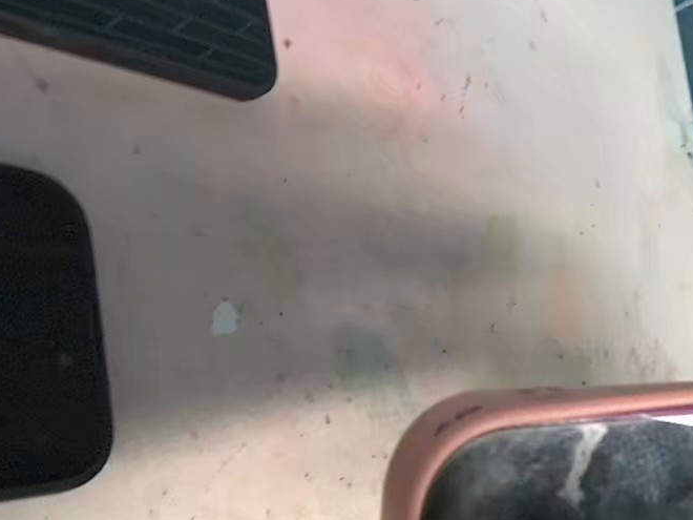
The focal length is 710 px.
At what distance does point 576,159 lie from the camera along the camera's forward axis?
17.35 inches

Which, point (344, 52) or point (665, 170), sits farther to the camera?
point (665, 170)

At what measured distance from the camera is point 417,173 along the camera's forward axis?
1.067 ft

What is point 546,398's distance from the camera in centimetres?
8.2

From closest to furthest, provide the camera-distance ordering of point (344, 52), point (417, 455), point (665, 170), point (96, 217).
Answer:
point (417, 455), point (96, 217), point (344, 52), point (665, 170)

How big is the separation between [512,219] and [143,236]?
0.204 m

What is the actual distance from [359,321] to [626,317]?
0.245 metres

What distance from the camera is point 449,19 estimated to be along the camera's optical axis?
0.374 metres

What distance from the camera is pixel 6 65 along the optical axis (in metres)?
0.219

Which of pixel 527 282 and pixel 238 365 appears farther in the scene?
pixel 527 282

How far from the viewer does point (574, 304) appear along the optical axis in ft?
1.312

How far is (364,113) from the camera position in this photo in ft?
1.022

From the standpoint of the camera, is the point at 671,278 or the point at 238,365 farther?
the point at 671,278

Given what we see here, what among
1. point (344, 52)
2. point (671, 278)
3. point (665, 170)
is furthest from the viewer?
point (665, 170)

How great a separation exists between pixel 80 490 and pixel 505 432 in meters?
0.150

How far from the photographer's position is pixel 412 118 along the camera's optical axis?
332mm

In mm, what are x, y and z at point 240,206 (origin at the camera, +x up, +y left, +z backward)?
(15, 32, -255)

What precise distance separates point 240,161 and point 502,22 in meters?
0.215

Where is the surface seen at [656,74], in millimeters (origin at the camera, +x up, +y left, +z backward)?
(147, -264, -586)

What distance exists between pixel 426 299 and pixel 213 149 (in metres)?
0.104

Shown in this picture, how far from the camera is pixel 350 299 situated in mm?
278

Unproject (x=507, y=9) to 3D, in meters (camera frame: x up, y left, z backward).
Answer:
(0.131, -0.095, -0.419)

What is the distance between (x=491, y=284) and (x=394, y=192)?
2.79 inches
